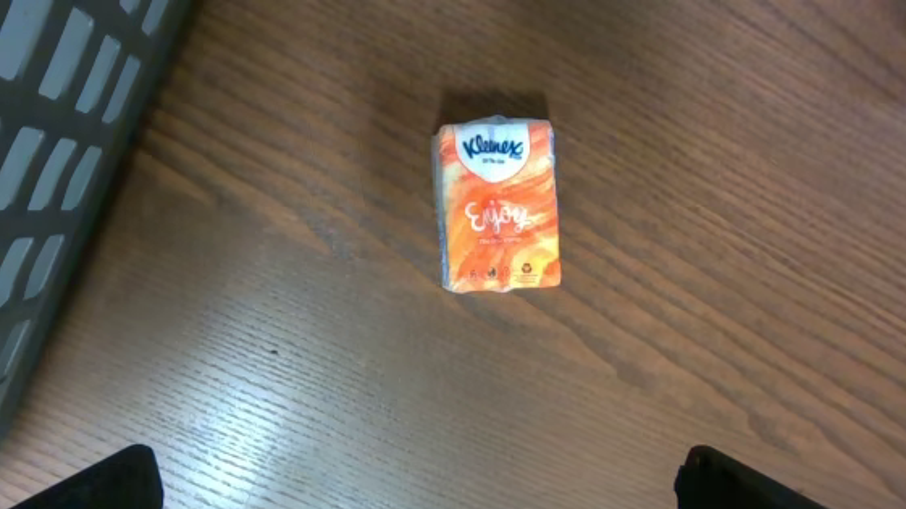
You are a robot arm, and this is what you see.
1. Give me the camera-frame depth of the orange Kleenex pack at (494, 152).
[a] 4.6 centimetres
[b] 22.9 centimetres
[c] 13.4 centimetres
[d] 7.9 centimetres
b
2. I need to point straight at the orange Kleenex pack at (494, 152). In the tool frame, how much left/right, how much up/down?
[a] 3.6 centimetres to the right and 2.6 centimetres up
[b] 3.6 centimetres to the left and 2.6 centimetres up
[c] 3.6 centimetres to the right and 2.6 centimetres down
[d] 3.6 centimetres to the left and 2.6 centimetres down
a
